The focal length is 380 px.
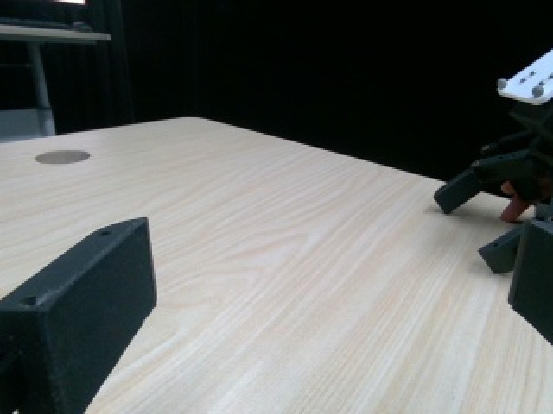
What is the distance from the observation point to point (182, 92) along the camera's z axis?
5.251ft

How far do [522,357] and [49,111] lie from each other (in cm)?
214.1

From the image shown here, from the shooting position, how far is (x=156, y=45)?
1460 mm

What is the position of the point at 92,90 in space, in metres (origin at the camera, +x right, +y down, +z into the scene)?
(-1.096, -0.698, 2.303)

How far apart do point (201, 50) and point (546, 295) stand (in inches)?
64.49

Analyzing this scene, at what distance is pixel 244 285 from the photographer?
0.22m

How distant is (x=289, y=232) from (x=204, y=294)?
3.65 inches

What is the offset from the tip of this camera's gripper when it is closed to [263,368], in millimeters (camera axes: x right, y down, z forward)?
(-22, 64, 53)

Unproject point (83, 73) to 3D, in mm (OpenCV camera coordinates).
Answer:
(-1116, -780, 2240)

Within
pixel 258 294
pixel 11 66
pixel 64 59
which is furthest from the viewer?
pixel 64 59

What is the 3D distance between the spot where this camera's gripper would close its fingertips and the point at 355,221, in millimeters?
197

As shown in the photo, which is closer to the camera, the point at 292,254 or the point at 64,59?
the point at 292,254

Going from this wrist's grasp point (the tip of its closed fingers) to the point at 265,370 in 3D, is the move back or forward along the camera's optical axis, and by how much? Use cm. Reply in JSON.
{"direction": "forward", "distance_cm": 5.2}

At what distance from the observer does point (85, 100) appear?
2294 mm

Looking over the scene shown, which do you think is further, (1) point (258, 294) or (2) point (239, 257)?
(2) point (239, 257)

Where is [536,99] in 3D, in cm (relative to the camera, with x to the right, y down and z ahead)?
(16.7, -6.9, 22.9)

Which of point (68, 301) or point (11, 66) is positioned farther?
point (11, 66)

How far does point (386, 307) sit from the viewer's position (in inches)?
8.16

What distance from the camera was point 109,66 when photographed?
2338mm

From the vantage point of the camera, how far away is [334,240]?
27.4 centimetres

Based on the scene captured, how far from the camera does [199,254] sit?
24.6cm

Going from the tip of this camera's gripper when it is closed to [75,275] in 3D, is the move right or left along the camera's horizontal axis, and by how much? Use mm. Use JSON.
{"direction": "left", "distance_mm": 51}

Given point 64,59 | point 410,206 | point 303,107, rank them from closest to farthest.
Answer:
1. point 410,206
2. point 303,107
3. point 64,59

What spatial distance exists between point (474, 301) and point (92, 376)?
213 mm

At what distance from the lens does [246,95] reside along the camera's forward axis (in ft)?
4.72

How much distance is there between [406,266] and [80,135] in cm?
43.0

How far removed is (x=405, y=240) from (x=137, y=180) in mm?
244
